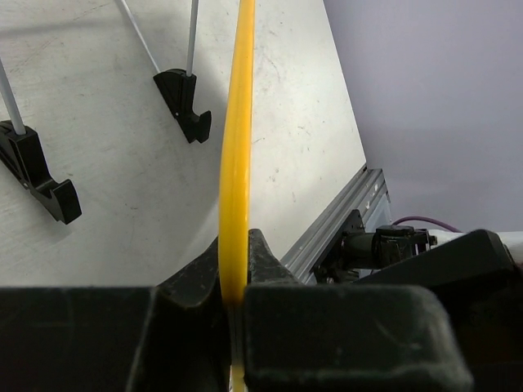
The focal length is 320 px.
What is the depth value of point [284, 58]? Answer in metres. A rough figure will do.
0.49
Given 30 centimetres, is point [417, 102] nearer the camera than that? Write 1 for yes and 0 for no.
0
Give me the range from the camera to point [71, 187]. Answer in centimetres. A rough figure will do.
20
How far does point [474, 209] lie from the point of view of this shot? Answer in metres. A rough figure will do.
0.69
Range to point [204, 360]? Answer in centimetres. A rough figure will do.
6
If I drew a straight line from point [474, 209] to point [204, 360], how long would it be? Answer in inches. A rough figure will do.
31
